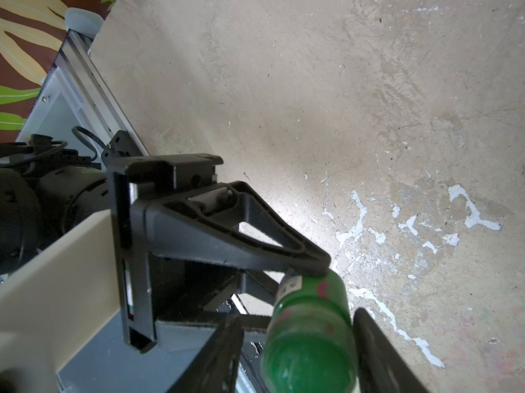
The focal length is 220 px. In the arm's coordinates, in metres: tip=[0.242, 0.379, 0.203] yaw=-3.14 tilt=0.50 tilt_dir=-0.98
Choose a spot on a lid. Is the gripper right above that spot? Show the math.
Lid: pixel (309, 357)
Where the gripper would land: (297, 322)
Gap right in the image ≈ 0.010 m
Gap up in the image ≈ 0.002 m
Image right, in the arm's axes = (cos(yaw), sin(yaw)) = (cos(-3.14), sin(-3.14)) = (-1.000, -0.002)
Image up, in the arm's axes = (-sin(yaw), cos(yaw)) = (0.002, -1.000)
Move = gap right · image right + gap up · image up = 0.010 · (-1.000, -0.002) + 0.002 · (0.002, -1.000) = (-0.010, -0.002) m
Target = tip + move = (0.242, 0.379) + (-0.010, -0.002) = (0.232, 0.377) m
Length of the move = √((-0.010)² + (-0.002)²) = 0.010 m
Lined up (within 0.02 m)? 0.010 < 0.02, so yes
